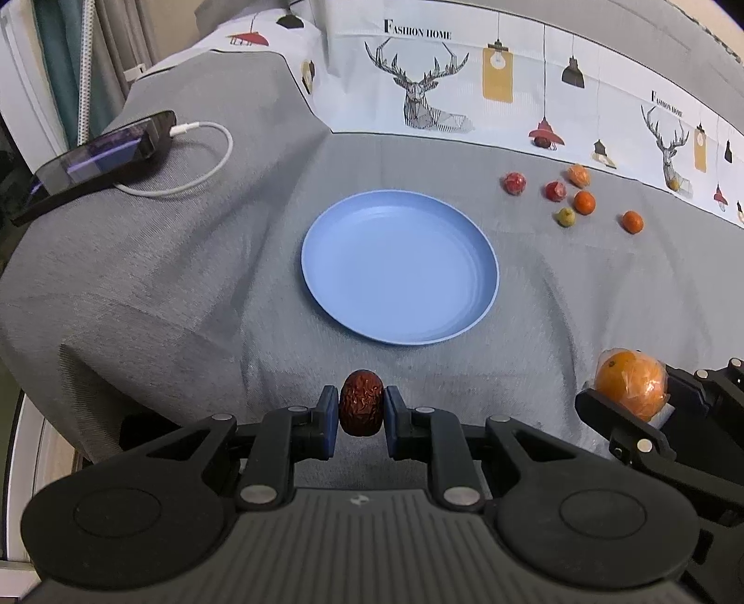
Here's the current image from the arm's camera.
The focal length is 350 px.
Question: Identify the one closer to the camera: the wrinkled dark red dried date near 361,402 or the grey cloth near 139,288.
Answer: wrinkled dark red dried date

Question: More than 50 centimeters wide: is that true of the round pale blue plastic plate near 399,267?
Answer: No

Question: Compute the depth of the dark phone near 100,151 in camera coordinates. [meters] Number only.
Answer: 0.193

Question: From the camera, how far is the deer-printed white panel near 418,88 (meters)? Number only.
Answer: 0.529

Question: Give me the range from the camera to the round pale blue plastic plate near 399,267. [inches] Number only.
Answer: 14.1

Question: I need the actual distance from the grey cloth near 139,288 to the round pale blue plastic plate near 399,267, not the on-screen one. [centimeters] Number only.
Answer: 25.5

